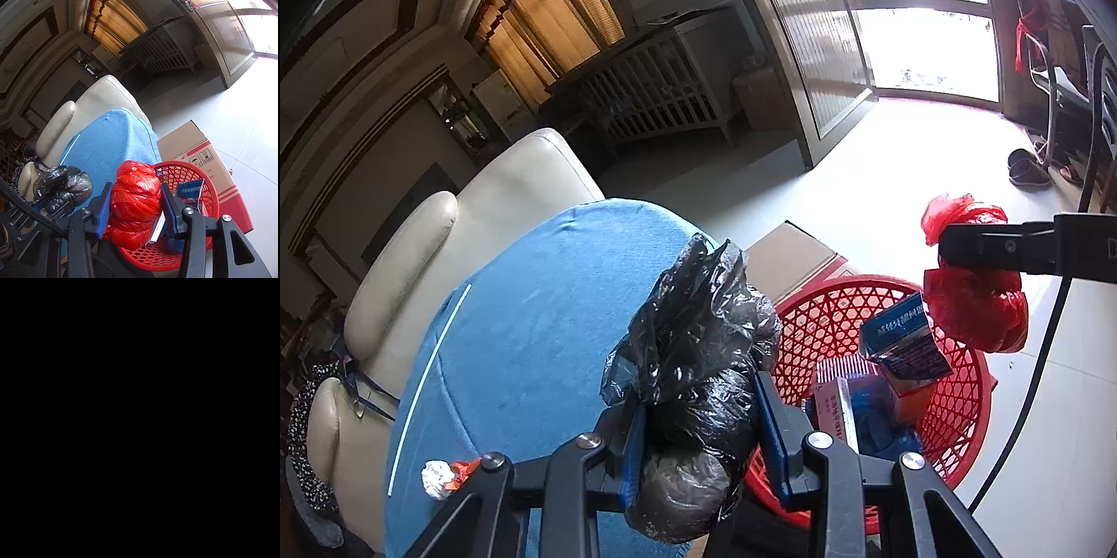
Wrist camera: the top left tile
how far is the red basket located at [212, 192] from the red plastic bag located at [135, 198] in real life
161 mm

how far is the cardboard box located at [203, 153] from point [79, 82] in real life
4763 mm

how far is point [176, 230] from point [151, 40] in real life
2071 mm

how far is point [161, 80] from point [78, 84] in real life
3189 mm

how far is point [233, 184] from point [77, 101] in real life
1061 mm

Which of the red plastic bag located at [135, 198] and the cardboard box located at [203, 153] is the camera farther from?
the cardboard box

